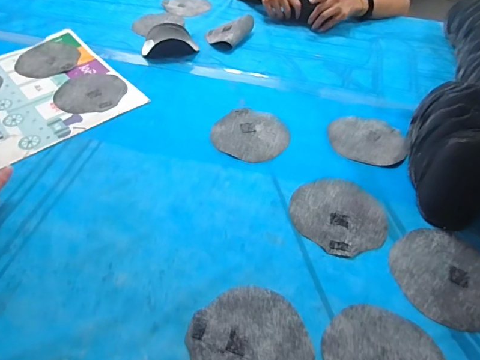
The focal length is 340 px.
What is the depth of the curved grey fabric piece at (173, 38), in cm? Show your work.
Edges: (141, 52), (198, 46)
Physical size ≈ 14.3 cm
Size in the image = √((198 - 141)² + (52 - 46)²) = 57 px
Distance = focal length × physical size / size in the image = 340 × 14.3 / 57 = 85.3 cm
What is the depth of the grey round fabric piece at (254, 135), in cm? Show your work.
Edges: (212, 127), (288, 145)
Physical size ≈ 15.1 cm
Size in the image = √((288 - 212)² + (145 - 127)²) = 78 px
Distance = focal length × physical size / size in the image = 340 × 15.1 / 78 = 65.8 cm
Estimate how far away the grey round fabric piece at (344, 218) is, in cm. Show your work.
Edges: (289, 217), (387, 217)
Physical size ≈ 15.5 cm
Size in the image = 387 - 289 = 98 px
Distance = focal length × physical size / size in the image = 340 × 15.5 / 98 = 53.8 cm
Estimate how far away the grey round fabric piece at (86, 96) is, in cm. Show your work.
Edges: (53, 95), (127, 90)
Physical size ≈ 15.8 cm
Size in the image = √((127 - 53)² + (95 - 90)²) = 74 px
Distance = focal length × physical size / size in the image = 340 × 15.8 / 74 = 72.6 cm
